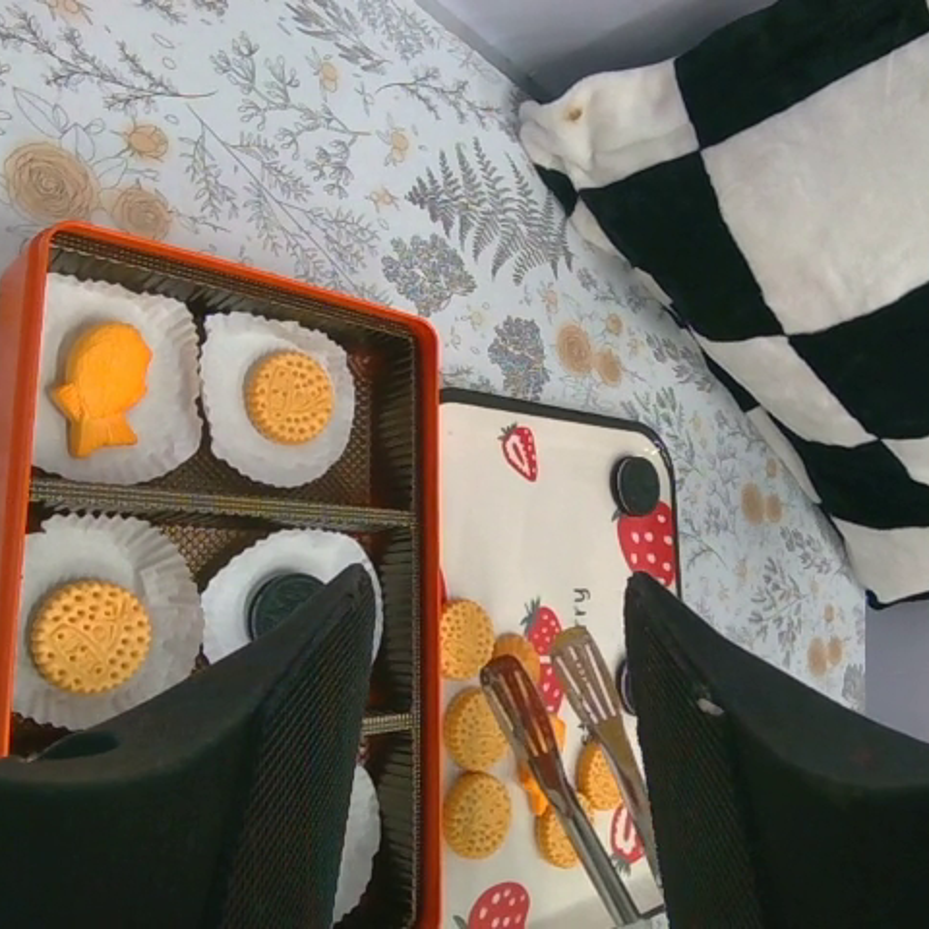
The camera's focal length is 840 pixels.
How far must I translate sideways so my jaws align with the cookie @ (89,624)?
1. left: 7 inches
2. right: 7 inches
1
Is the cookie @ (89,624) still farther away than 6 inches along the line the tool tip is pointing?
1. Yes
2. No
2
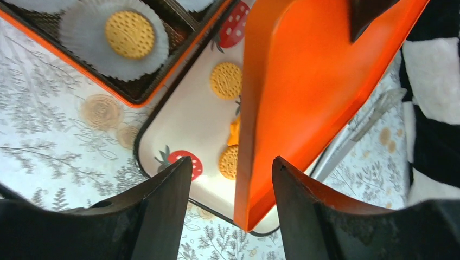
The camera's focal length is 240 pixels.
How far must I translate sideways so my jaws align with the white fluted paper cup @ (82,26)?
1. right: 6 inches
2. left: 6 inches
2
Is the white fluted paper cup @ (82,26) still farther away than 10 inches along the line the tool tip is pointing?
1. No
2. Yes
1
